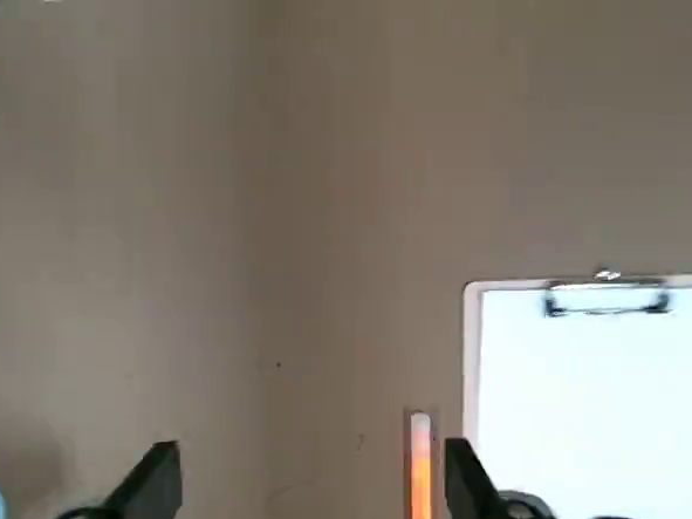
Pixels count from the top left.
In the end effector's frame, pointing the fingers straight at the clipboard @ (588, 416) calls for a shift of 21.8 cm to the right and 8.5 cm down.
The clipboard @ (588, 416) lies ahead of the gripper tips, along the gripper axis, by 22.1 cm.
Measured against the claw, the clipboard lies right.
